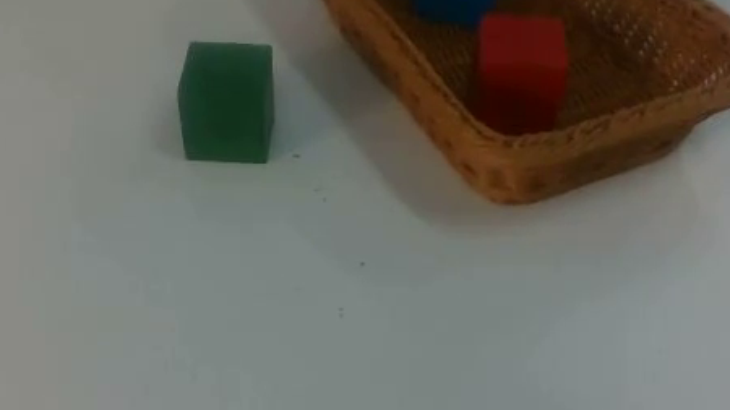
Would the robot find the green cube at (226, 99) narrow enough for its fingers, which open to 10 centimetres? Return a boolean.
true

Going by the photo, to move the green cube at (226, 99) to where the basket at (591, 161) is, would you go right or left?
right

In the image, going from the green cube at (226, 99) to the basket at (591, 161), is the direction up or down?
down

